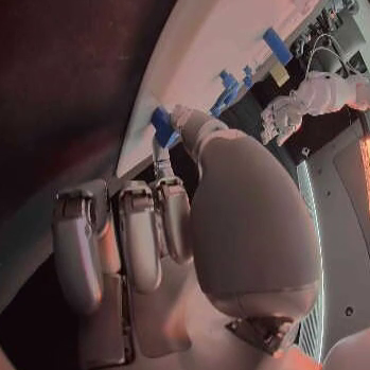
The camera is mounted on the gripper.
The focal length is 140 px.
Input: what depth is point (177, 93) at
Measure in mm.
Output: Approx. 115 mm
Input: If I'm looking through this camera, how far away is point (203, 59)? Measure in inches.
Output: Approx. 3.7 in
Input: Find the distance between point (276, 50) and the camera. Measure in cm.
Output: Approx. 11.4 cm
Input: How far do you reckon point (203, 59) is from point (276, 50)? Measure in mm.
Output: Approx. 104 mm
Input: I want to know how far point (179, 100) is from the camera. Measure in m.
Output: Approx. 0.129 m
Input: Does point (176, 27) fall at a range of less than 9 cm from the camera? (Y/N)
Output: Y
